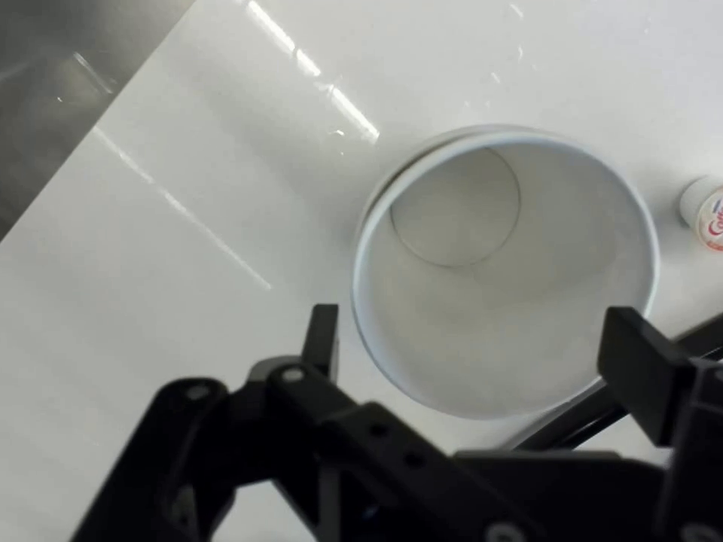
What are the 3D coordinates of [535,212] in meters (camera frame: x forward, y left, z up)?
(0.261, -0.083, 0.028)

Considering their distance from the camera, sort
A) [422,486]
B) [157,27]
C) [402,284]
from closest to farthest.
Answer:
[422,486] → [402,284] → [157,27]

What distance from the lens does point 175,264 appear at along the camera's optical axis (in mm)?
304

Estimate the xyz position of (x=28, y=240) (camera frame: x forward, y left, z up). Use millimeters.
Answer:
(304, 182, 17)

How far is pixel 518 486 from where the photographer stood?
0.09 meters

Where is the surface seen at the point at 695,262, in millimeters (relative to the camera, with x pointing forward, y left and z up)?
(290, -176, 5)

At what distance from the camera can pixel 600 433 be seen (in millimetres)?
323

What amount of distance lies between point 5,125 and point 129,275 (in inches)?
9.92

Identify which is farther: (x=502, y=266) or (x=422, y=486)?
(x=502, y=266)

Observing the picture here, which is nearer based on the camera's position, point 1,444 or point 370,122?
point 370,122

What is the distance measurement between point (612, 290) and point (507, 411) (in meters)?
0.05

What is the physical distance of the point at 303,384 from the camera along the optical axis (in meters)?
0.12

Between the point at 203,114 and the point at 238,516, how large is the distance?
25.2 centimetres

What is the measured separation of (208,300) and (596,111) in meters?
0.23

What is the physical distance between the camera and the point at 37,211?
29.8 cm

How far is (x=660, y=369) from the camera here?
5.07 inches

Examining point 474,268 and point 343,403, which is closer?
point 343,403

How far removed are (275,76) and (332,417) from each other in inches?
8.46

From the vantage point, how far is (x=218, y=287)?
308 millimetres

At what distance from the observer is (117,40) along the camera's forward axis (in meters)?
0.43

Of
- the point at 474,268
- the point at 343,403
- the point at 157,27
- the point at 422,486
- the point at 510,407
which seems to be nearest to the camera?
the point at 422,486

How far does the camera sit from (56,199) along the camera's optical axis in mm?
296

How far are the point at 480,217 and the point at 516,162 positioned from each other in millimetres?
32
